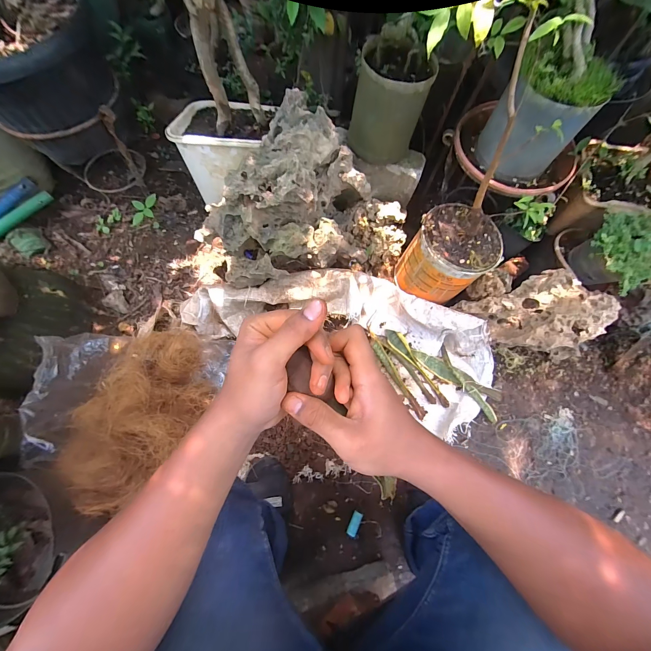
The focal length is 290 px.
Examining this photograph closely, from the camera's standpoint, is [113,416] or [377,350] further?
[377,350]

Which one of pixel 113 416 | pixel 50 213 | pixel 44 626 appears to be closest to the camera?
pixel 44 626

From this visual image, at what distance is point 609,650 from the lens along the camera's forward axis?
205 mm

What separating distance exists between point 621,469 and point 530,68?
2.985 feet

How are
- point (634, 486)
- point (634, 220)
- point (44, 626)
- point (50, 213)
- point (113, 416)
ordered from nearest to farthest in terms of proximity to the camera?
point (44, 626) → point (113, 416) → point (634, 220) → point (634, 486) → point (50, 213)

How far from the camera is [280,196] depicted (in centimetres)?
57.8

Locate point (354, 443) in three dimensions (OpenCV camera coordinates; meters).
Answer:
(0.022, 0.088, 0.218)

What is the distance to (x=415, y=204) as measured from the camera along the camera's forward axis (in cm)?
98.4

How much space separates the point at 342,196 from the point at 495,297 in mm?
474

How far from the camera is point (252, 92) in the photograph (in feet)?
2.12

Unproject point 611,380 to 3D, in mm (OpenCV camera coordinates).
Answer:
(785, 152, 802)

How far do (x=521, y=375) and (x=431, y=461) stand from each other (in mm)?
709

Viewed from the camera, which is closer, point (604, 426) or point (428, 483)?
point (428, 483)

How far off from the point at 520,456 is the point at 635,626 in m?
0.61

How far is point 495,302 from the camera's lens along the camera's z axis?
2.249 feet

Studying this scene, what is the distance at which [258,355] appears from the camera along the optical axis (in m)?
0.20

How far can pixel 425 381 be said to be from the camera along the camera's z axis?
758 millimetres

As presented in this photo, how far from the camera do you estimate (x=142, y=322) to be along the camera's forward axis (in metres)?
0.76

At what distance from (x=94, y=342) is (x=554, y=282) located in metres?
1.01

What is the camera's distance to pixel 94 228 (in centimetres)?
83.9

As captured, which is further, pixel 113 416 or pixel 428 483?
pixel 113 416

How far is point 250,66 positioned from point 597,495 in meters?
1.46

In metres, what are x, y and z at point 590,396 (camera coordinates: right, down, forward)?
(0.712, 0.190, 0.784)
